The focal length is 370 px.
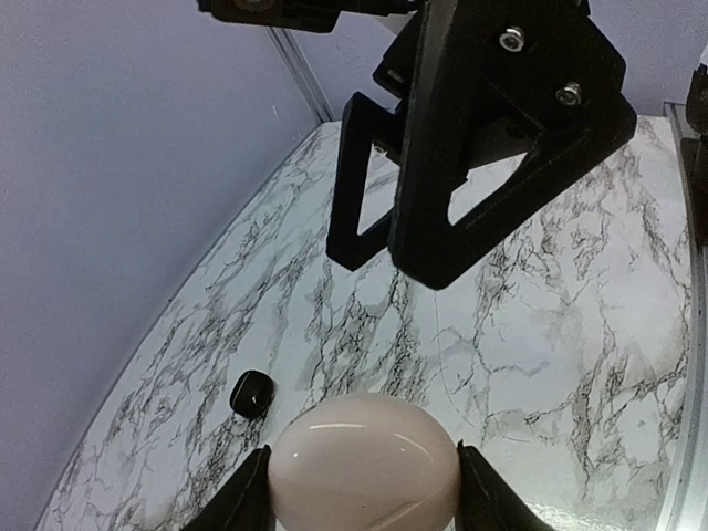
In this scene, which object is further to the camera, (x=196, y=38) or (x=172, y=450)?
(x=196, y=38)

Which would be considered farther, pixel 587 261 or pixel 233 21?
pixel 587 261

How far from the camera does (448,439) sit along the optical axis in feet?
0.27

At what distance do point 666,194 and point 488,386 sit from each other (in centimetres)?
31.6

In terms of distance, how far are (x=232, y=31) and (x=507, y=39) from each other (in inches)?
29.56

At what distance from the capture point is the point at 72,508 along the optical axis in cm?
37.9

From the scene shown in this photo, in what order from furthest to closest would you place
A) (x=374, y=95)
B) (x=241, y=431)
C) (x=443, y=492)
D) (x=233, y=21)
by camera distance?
(x=374, y=95) → (x=241, y=431) → (x=233, y=21) → (x=443, y=492)

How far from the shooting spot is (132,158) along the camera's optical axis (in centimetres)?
52.4

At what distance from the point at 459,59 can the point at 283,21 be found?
85 millimetres

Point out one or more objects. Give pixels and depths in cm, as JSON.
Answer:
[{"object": "charging case", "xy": [363, 462], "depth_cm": 7.6}]

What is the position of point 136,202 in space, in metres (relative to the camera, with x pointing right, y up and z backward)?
(-0.378, 0.118, -0.546)

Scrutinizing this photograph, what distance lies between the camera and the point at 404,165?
81mm

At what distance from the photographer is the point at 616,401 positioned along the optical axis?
24.3cm

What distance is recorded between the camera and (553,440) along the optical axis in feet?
0.82

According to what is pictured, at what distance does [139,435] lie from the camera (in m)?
0.42

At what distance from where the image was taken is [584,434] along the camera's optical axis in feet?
0.79

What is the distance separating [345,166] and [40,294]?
0.57m

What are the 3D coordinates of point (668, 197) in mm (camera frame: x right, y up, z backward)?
(361, 89, -329)
